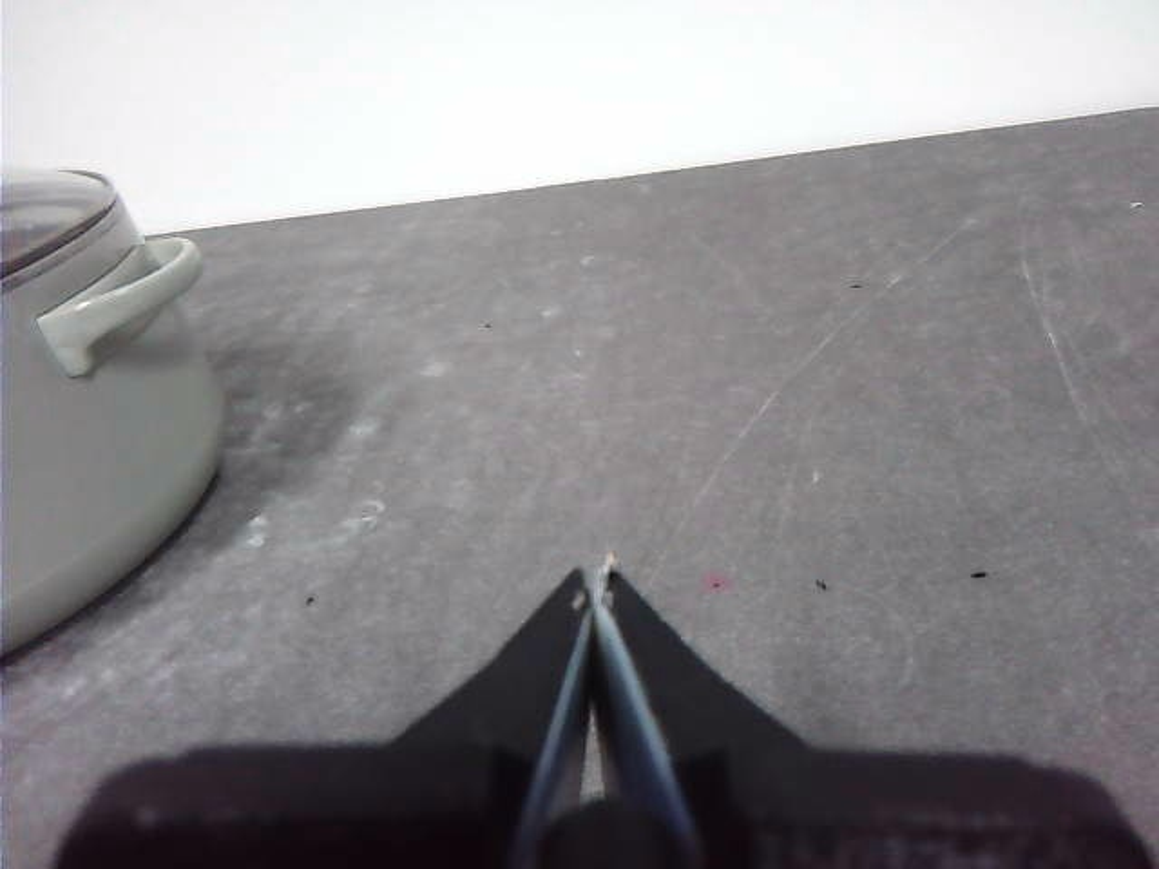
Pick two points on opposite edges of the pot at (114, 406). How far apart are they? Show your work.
True size ≈ 16.8 cm
Opposite edges: (111, 187), (111, 583)
Apparent size = 583 - 187 = 396 px
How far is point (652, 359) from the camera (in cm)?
44.6
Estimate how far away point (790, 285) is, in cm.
49.7
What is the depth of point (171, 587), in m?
0.34
